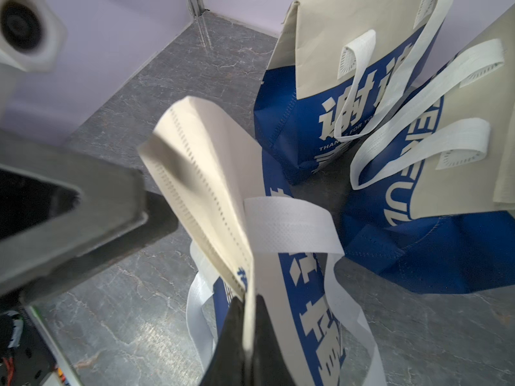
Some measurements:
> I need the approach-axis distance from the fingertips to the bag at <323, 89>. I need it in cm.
Looks like 16.1 centimetres.
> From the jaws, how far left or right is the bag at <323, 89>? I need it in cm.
Maybe 7.3 centimetres to the right.
